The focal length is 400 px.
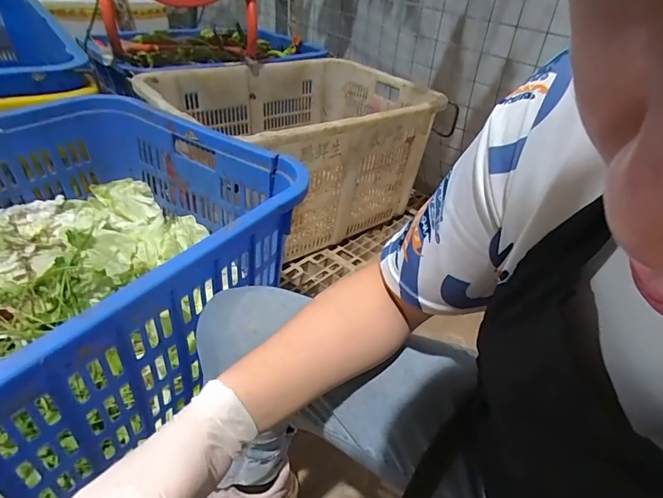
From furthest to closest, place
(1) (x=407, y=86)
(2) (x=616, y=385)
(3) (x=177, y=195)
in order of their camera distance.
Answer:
(1) (x=407, y=86)
(3) (x=177, y=195)
(2) (x=616, y=385)

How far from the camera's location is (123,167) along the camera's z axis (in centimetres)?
77.7

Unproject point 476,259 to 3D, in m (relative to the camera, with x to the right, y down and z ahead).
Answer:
(0.110, 0.008, 0.303)

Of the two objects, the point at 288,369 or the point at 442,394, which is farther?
the point at 442,394

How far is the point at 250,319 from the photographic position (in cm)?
40.0

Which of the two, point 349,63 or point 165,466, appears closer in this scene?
point 165,466

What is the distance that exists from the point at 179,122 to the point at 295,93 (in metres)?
0.643

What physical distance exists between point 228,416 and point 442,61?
1117 mm

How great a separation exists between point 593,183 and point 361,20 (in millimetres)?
1437

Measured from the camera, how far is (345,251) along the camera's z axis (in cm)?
106.5

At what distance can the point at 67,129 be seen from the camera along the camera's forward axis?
699mm

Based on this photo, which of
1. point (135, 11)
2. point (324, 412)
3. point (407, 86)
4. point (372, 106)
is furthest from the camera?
point (135, 11)

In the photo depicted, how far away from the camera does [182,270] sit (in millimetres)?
387

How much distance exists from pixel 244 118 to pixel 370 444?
0.979m

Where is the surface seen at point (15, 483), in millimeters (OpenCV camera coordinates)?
(-283, 210, 356)

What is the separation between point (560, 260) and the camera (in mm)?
221

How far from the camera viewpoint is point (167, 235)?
710 millimetres

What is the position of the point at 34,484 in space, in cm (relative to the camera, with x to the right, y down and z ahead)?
(-28.0, 22.2, 37.6)

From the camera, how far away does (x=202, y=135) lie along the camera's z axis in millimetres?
646

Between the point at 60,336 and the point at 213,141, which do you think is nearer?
the point at 60,336

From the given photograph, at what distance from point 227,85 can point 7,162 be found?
0.572 meters

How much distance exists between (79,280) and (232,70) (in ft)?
2.336

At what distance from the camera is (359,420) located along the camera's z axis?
41.0cm
